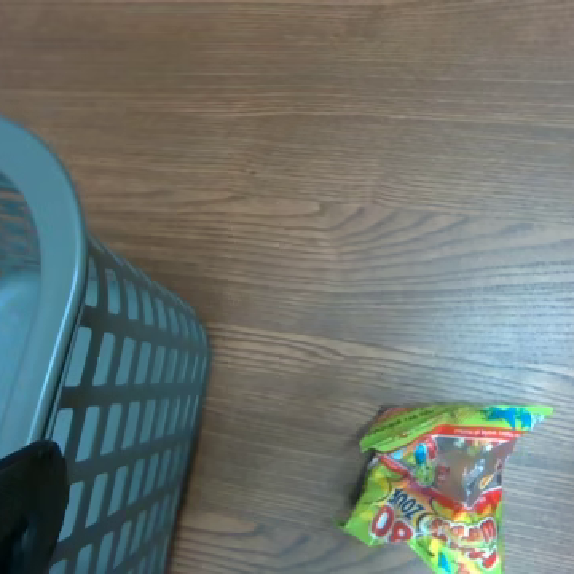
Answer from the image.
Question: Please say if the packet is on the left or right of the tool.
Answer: Right.

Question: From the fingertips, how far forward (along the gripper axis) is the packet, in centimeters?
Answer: 20.4cm.

